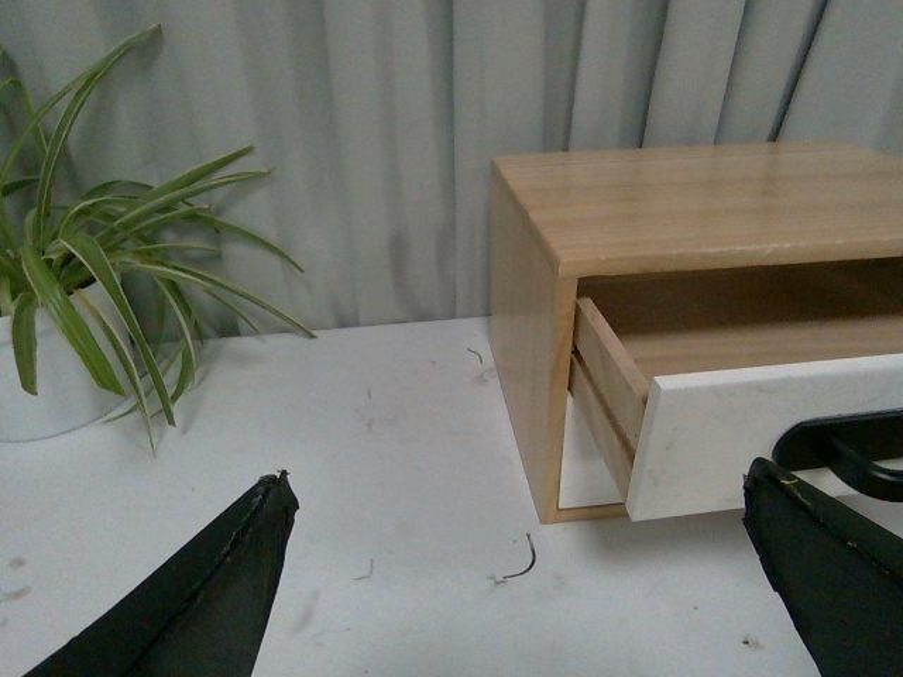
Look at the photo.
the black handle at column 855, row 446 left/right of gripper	Right
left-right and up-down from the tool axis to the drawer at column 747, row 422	Right by 11.7cm / down by 7.8cm
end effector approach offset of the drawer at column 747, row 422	11.3cm
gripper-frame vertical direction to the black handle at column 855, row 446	Down
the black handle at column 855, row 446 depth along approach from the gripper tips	11.3cm
